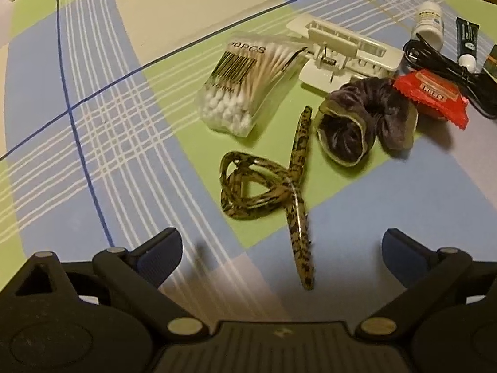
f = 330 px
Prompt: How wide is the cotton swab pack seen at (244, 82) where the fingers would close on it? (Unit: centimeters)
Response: 4.0cm

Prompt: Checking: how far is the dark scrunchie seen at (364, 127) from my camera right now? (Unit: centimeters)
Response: 17.1cm

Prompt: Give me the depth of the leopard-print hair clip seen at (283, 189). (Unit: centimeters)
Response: 17.3cm

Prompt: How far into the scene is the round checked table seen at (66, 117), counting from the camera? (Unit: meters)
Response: 0.232m

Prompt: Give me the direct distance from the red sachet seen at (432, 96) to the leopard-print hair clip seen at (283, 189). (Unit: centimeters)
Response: 10.8cm

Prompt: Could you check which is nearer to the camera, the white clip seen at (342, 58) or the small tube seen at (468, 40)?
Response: the white clip

